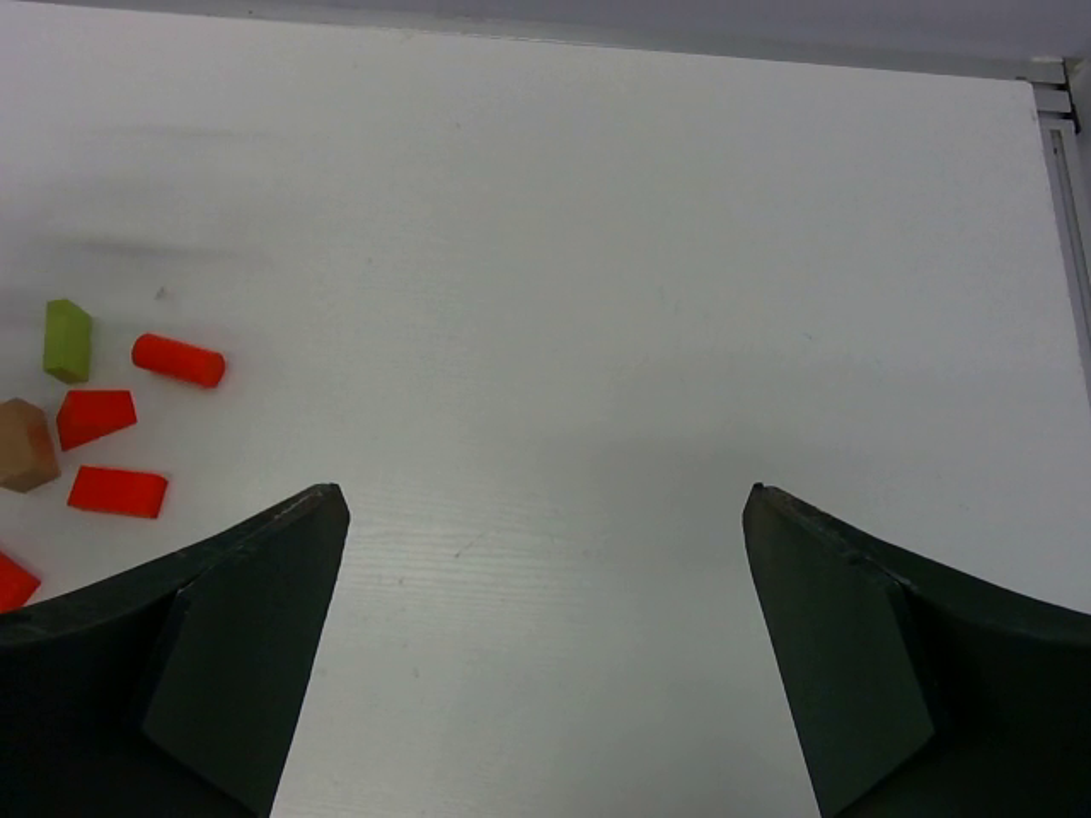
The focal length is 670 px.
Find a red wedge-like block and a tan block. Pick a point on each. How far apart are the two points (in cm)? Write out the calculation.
Red wedge-like block: at (92, 413), depth ≈ 41.2 cm
Tan block: at (28, 459), depth ≈ 39.2 cm
Difference in the image plane ≈ 3.7 cm
Depth difference = 41.2 - 39.2 = 2.0 cm
Straight-line distance = sqrt(difference in the image plane^2 + depth difference^2) = sqrt(3.7^2 + 2.0^2) = 4.2 cm
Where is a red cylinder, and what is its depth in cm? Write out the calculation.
Position in the image: (164, 357)
Edge pixels: (133, 346), (223, 373)
Size in pixels = sqrt((223 - 133)^2 + (373 - 346)^2) = 94 px
True size ≈ 6.0 cm
Depth = focal length * true size / size in pixels = 670 * 6.0 / 94 = 42.8 cm
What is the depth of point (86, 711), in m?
0.068
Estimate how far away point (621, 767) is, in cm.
35.5
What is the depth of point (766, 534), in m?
0.132
